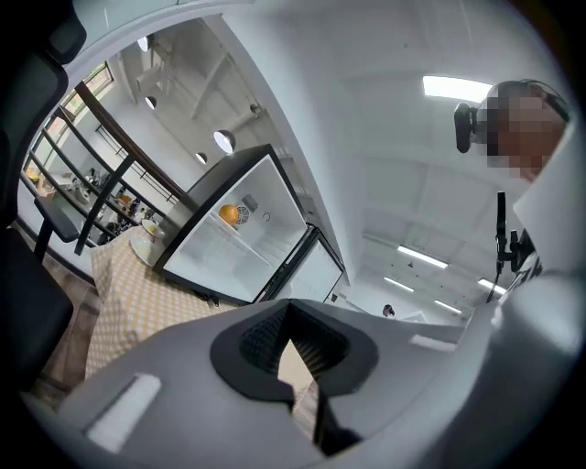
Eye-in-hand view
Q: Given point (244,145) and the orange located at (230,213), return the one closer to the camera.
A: It's the orange located at (230,213).
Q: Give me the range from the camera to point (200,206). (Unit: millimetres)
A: Point (200,206) sits about 286 mm away.
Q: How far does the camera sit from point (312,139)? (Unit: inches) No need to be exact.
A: Close to 58 in.
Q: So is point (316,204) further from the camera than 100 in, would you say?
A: Nope
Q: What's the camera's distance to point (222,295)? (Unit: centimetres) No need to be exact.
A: Point (222,295) sits about 41 cm away.
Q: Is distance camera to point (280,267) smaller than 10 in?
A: Nope
